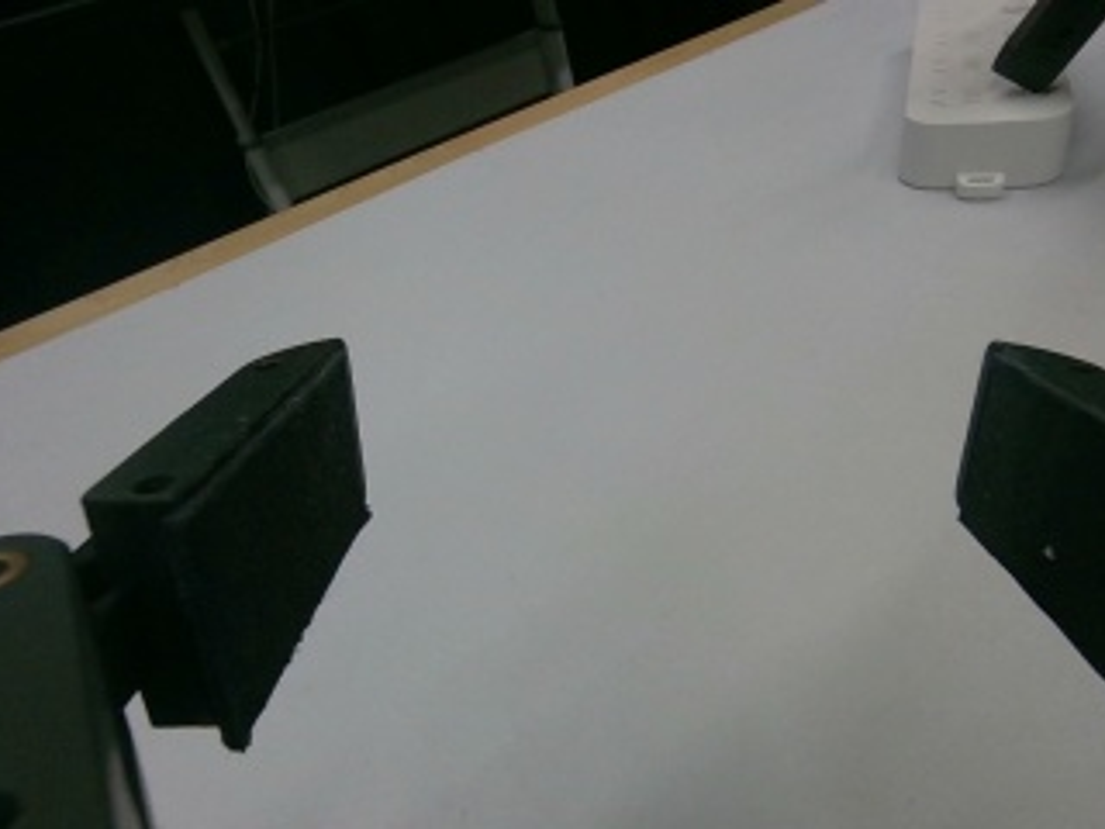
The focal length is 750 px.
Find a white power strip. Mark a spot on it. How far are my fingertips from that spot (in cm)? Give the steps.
Where the fingertips would meet: at (675, 428), depth ~ 11.2 cm
White power strip: at (985, 129), depth ~ 31.9 cm
Forward = object depth - fingertip depth = 31.9 - 11.2 = 20.7 cm
Right of the fingertips ~ 15.2 cm
Down from the fingertips ~ -12.4 cm
Distance = sqrt(forward**2 + right**2 + down**2) = sqrt(20.7**2 + 15.2**2 + (-12.4)**2) = 28.5 cm
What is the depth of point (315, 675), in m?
0.208
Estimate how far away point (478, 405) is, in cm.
28.7
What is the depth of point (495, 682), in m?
0.196
